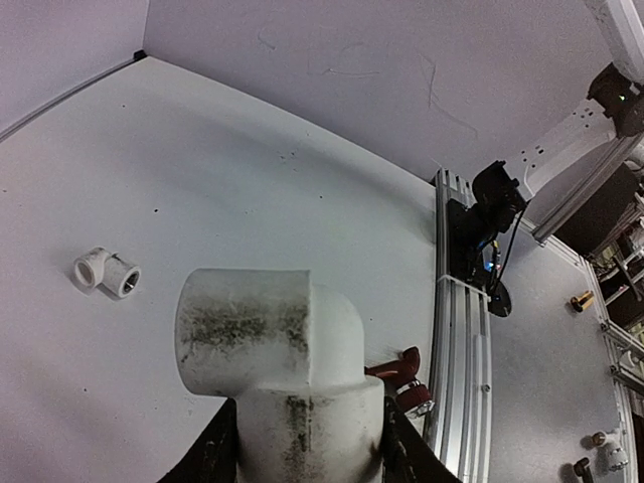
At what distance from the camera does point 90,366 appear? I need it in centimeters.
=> 25.7
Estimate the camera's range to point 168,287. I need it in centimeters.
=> 34.3
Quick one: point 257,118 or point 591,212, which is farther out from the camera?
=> point 591,212
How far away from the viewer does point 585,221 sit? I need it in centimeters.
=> 117.3
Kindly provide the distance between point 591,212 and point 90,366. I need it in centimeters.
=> 167.9
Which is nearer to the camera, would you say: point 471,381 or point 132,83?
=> point 471,381
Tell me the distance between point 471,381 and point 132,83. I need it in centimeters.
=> 75.9
